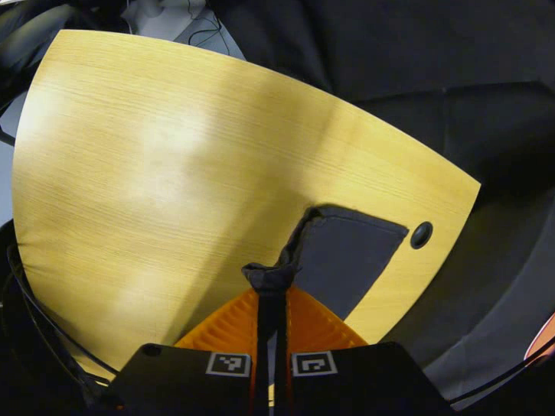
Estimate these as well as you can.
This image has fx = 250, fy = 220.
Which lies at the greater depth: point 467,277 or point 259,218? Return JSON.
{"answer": "point 467,277"}
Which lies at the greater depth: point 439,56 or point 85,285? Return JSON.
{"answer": "point 439,56"}
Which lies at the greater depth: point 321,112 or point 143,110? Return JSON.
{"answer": "point 321,112"}
